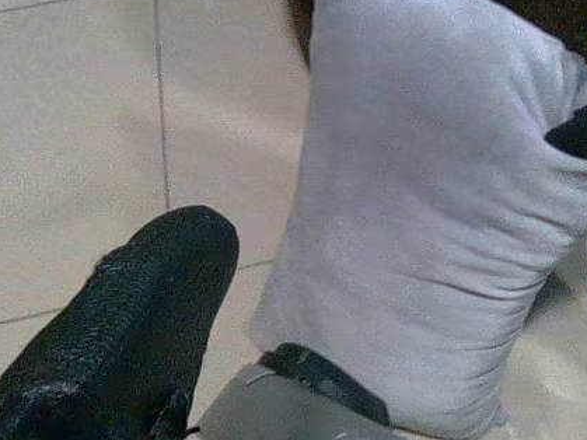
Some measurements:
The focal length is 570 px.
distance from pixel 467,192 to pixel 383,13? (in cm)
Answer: about 13.6 cm
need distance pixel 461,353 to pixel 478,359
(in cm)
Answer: about 1.6 cm
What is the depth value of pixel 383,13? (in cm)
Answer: about 36.9 cm
